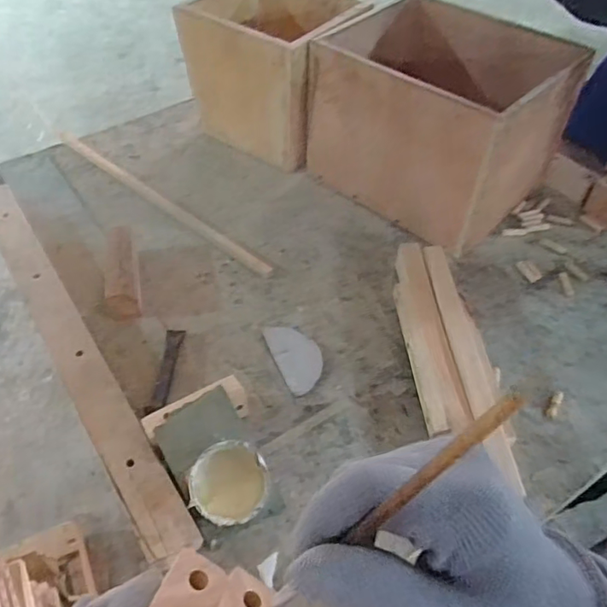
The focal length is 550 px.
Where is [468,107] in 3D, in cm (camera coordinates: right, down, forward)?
(21.4, -25.4, 73.7)

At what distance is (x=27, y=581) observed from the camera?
1.000 metres

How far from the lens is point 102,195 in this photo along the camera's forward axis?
969 mm

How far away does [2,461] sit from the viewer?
1.501 m

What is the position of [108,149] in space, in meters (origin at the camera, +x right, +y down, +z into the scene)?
(-0.380, -0.300, 1.074)

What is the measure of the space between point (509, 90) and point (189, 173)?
57.5 centimetres

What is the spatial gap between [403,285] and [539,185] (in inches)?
15.71

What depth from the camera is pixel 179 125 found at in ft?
3.756

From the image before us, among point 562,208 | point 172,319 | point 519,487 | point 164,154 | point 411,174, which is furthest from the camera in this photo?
point 164,154

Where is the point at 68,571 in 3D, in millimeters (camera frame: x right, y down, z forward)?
(-523, 598, 1191)

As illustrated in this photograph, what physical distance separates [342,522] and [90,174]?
98.6 cm

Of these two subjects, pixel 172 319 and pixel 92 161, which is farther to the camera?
pixel 92 161

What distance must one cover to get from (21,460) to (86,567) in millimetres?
416

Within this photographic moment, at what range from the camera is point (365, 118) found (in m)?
0.865

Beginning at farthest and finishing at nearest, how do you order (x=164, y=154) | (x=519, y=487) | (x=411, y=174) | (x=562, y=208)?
1. (x=164, y=154)
2. (x=562, y=208)
3. (x=411, y=174)
4. (x=519, y=487)

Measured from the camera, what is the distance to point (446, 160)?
0.800 m

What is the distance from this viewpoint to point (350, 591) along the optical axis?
17.6 centimetres

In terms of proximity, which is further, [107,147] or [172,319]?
[107,147]

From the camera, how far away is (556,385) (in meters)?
0.716

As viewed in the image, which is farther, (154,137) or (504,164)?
(154,137)

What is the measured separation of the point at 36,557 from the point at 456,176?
1.081 m

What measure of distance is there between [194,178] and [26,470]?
0.997 m

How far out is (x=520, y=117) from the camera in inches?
29.15
